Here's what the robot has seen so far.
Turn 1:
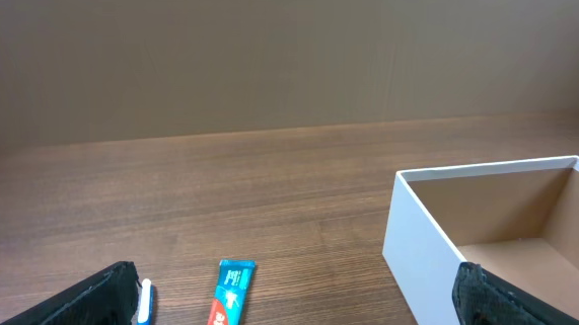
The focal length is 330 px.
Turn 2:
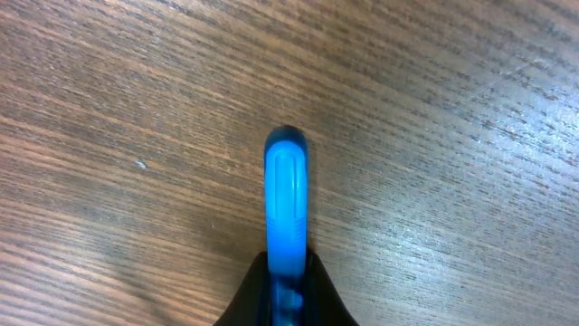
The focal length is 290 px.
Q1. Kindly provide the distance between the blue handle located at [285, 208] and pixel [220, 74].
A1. 0.035 meters

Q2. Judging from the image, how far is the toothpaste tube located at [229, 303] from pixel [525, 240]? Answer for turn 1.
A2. 0.316 meters

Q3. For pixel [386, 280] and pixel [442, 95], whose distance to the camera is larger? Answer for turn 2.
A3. pixel [386, 280]

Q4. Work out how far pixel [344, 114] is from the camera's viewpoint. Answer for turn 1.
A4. 0.626 meters

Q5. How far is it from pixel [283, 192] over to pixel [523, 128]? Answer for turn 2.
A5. 0.062 meters

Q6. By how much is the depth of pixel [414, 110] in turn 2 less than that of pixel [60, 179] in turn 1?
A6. 0.417 meters

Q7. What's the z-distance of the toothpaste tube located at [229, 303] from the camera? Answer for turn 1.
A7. 0.278 meters

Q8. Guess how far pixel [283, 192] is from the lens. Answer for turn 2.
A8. 0.071 meters

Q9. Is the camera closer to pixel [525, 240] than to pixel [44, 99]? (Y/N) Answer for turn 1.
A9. Y

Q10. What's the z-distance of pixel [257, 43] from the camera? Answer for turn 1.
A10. 0.542 meters

